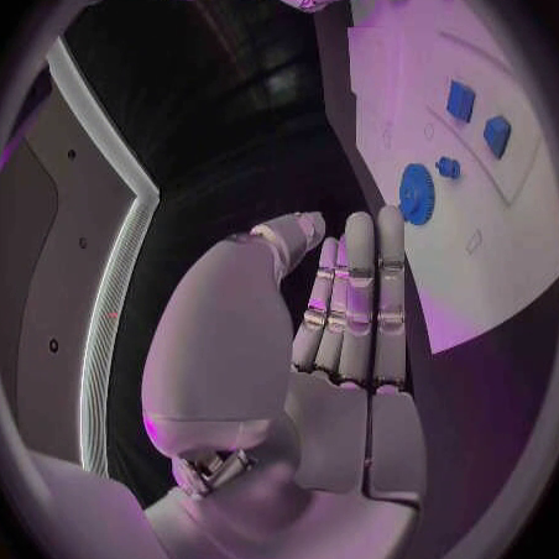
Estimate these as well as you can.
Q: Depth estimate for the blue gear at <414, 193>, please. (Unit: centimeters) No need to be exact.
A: ~14 cm
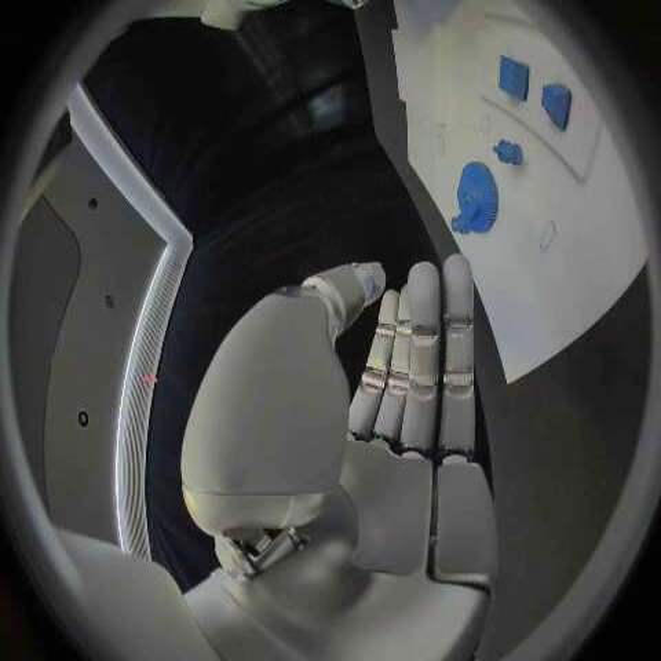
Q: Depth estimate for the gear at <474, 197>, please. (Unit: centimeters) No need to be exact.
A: ~13 cm
